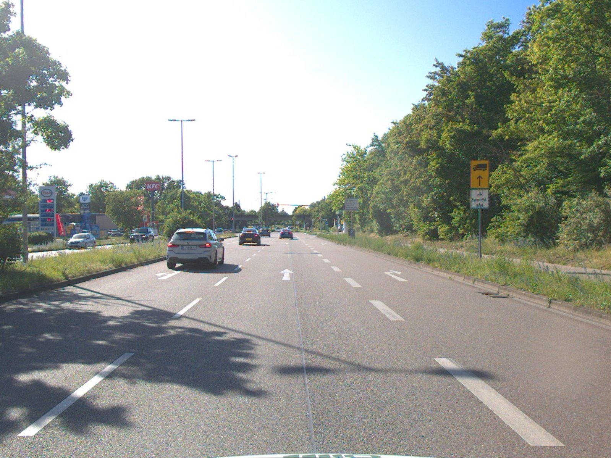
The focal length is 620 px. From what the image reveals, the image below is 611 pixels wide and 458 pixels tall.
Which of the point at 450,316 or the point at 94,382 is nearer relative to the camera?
the point at 94,382

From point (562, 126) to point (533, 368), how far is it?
21014 millimetres

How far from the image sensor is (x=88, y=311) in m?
11.5

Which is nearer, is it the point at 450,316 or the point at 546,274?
the point at 450,316

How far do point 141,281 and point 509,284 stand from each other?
33.8 feet

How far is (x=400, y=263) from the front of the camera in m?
27.3

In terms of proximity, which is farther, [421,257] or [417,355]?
[421,257]

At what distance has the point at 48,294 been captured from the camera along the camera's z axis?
14349 millimetres

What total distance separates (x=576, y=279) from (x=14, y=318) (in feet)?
34.7

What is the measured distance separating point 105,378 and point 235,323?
3.75m

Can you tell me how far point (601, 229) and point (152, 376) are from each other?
19.4 meters

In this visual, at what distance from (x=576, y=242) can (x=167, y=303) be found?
1572 centimetres

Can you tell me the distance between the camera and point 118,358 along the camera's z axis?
24.4 ft

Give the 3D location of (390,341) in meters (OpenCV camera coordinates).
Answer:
(1.18, 1.49, 8.57)

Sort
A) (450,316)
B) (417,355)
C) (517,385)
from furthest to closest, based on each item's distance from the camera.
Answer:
(450,316), (417,355), (517,385)

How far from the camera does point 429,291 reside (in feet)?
50.2

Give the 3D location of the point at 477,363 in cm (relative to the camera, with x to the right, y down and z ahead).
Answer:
(200, 149, 718)

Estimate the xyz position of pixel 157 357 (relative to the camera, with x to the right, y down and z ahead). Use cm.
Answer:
(-177, 147, 738)

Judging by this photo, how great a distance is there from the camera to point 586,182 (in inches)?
976

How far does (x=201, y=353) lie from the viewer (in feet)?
25.3

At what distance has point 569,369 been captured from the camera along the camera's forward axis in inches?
273

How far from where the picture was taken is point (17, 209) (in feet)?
58.0

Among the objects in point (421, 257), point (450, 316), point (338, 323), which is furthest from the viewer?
point (421, 257)
